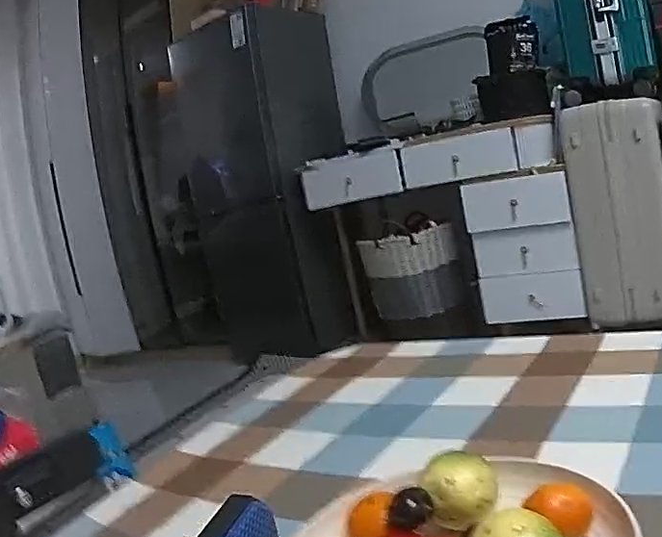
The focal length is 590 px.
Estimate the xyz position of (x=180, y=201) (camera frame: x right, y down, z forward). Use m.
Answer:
(-0.730, -0.322, 2.759)

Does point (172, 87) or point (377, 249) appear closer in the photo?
point (377, 249)

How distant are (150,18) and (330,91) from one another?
100.6 centimetres

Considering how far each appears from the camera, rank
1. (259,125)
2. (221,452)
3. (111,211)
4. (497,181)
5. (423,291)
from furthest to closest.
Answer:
(111,211), (259,125), (423,291), (497,181), (221,452)

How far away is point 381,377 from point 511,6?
197.4cm

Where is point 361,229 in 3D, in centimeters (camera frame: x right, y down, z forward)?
(12.5, -16.0, 245.9)

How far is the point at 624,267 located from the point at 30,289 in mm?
3266

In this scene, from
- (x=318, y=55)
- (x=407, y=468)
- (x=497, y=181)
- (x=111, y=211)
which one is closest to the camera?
(x=407, y=468)

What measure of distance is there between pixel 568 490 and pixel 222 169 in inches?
90.39

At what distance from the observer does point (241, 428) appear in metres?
0.607

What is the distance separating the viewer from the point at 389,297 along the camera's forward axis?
212.7 cm

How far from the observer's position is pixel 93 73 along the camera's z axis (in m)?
2.919

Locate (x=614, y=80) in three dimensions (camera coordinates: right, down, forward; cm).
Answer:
(81.0, -59.5, 157.8)

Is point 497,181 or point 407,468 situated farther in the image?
point 497,181

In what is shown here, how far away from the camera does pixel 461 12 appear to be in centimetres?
223.6

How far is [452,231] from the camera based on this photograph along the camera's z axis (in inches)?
81.90

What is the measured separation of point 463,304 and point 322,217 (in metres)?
0.688

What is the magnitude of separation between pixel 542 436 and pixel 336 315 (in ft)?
6.605

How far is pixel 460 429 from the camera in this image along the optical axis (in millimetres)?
474

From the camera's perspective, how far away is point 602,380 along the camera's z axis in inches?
19.05

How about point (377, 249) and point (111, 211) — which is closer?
point (377, 249)

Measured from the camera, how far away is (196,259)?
9.178ft

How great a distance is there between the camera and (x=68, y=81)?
306.3 cm
